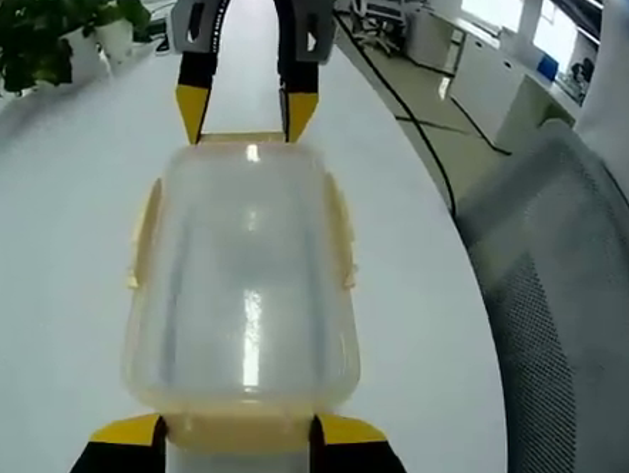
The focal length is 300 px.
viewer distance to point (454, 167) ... 69 inches
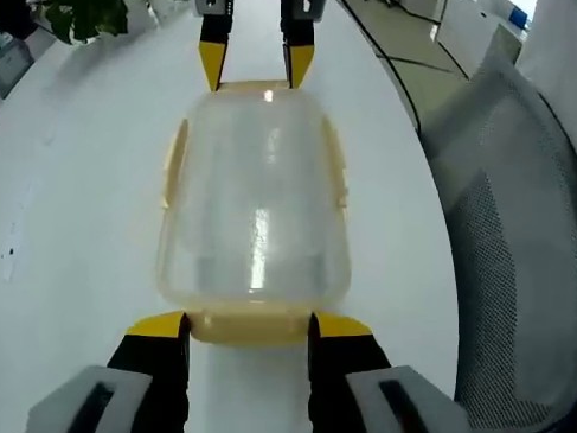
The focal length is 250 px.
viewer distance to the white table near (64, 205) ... 10 inches
